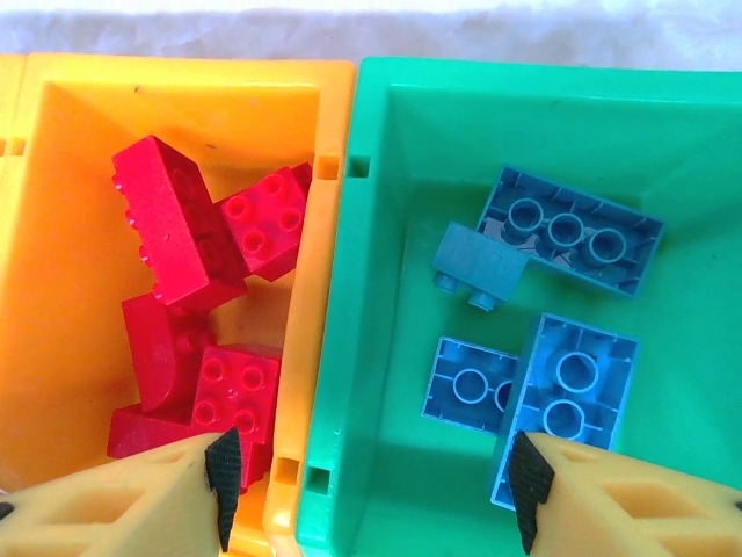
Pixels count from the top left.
- Measured side to side, is the red lego at x=189, y=250 larger than 2 cm?
- yes
- I need the length of the red lego at x=189, y=250. Use cm.
- 6.9 cm
- which one is more distant the orange-yellow bin at x=246, y=118 or the green container at x=645, y=139
- the orange-yellow bin
